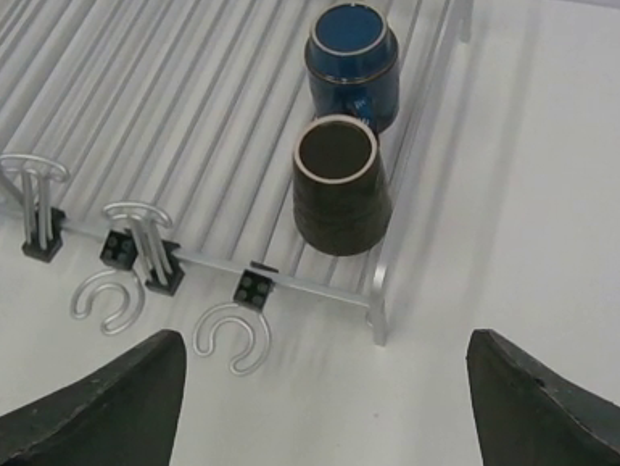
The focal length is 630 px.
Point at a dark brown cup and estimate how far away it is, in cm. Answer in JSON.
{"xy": [343, 203], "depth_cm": 38.1}
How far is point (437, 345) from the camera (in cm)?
44.7
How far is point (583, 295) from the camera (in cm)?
45.6
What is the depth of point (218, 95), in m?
0.556
